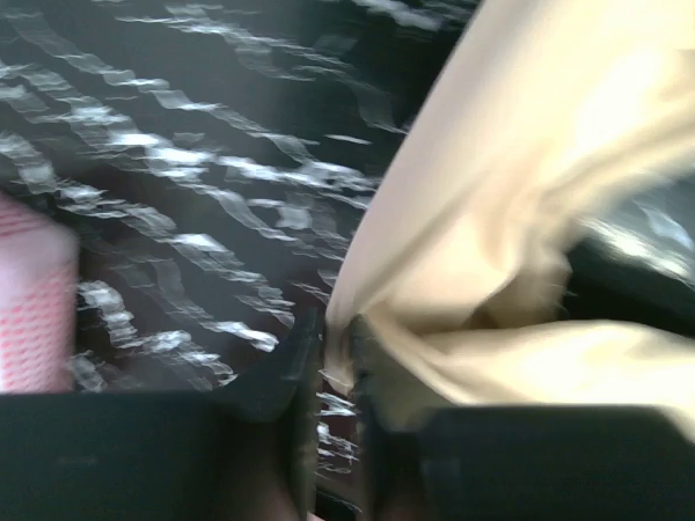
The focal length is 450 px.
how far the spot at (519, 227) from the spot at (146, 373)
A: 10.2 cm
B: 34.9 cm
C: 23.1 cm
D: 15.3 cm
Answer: B
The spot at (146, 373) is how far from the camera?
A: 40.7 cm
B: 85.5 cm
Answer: A
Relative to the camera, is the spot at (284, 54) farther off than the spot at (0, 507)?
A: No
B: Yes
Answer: B
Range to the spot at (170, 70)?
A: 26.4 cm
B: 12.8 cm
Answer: A
